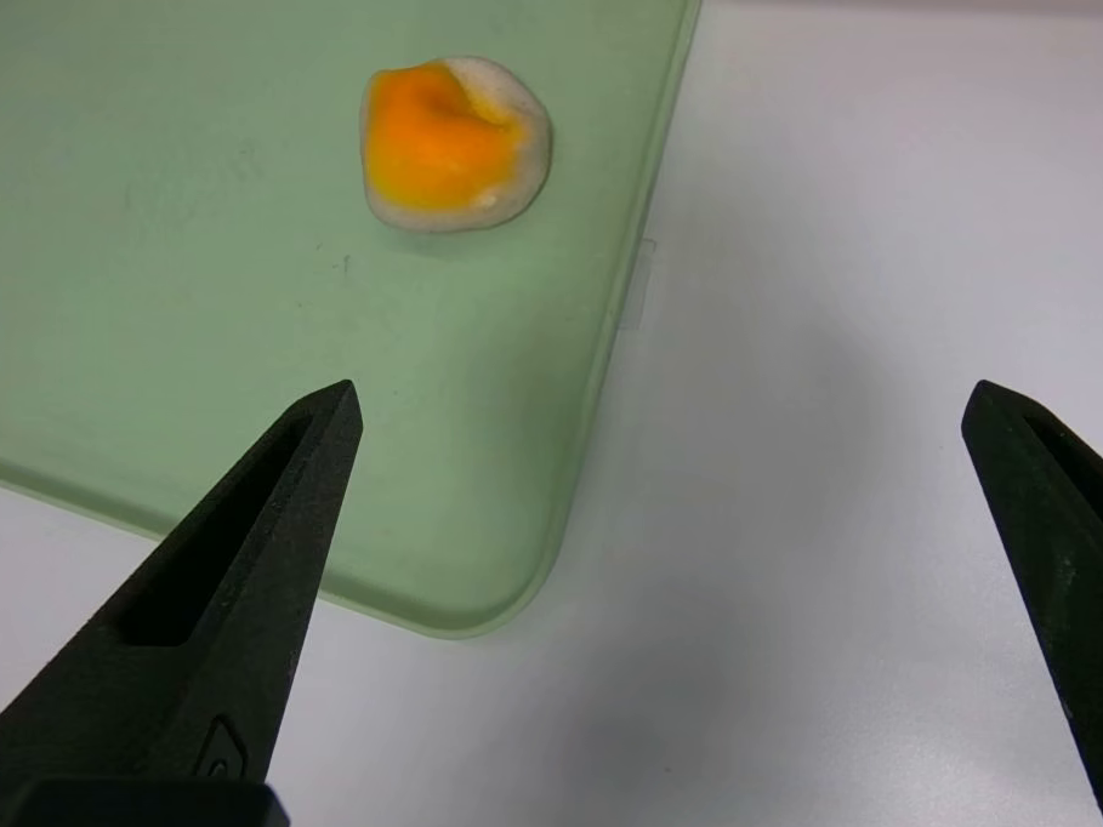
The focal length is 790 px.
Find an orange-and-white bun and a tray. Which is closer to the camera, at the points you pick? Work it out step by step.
Orange-and-white bun: pixel (453, 119), depth ≈ 23.8 cm
Tray: pixel (107, 268), depth ≈ 31.9 cm
Depths: 23.8 < 31.9
Closer: orange-and-white bun
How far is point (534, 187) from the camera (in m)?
0.255
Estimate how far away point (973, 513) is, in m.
0.219
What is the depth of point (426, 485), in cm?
26.6
